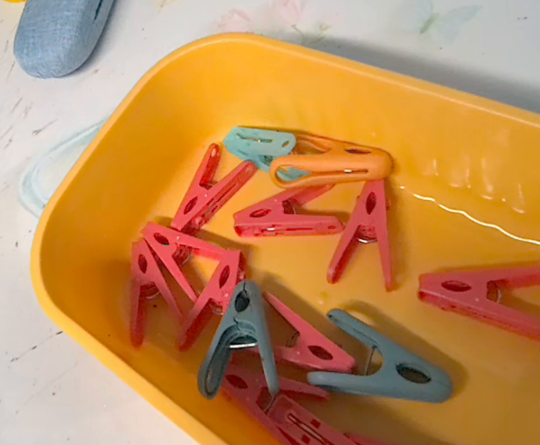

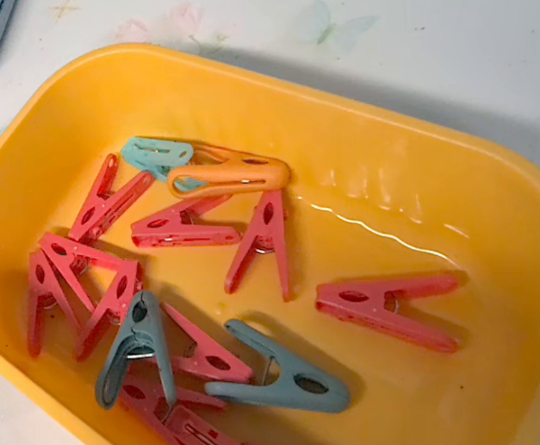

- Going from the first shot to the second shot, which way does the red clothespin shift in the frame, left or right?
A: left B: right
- A
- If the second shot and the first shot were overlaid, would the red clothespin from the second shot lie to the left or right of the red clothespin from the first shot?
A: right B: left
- B
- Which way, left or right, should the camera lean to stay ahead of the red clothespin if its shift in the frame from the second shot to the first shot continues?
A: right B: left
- A
